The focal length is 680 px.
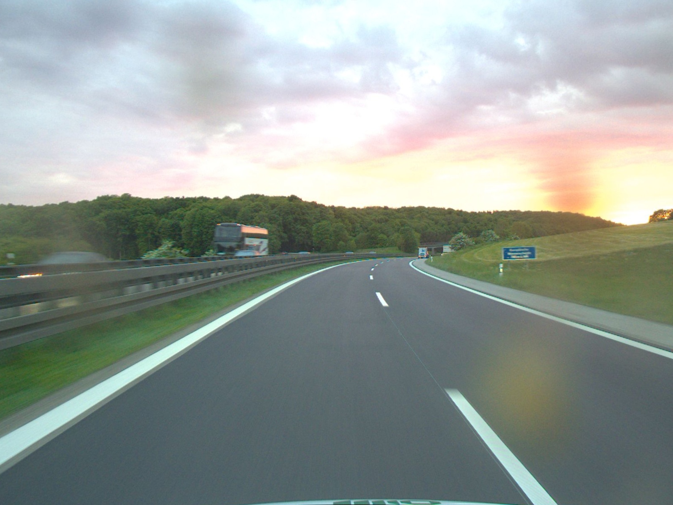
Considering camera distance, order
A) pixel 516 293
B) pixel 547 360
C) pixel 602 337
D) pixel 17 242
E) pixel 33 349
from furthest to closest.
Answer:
pixel 17 242 → pixel 516 293 → pixel 602 337 → pixel 547 360 → pixel 33 349

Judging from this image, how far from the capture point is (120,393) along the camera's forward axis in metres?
7.18

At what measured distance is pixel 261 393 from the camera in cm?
732

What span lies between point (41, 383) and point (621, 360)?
25.1 feet

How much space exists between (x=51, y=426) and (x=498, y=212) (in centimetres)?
3678

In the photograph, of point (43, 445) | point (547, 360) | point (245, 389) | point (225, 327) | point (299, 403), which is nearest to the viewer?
point (43, 445)

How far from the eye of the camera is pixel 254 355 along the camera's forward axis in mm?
9869

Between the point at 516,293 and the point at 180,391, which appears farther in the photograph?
the point at 516,293

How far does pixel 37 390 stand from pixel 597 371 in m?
6.69

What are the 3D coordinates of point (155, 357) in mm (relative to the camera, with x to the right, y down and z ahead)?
(-2547, 1402, 9643)

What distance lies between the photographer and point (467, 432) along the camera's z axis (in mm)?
5818

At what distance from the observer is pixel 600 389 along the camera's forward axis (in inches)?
299

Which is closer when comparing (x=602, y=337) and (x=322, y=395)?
(x=322, y=395)

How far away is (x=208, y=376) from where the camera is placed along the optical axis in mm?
8192

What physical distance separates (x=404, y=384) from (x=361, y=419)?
5.80ft

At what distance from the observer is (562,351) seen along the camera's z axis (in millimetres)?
10564

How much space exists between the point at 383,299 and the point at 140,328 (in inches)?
419

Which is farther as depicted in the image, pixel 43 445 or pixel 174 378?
pixel 174 378

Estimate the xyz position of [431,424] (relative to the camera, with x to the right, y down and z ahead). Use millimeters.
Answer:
(836, 1446, 5988)

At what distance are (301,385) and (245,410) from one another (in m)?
1.30

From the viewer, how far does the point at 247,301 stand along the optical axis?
1947 cm

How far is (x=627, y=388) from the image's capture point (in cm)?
765

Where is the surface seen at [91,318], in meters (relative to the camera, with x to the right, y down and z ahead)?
(-3.52, 0.91, 9.84)
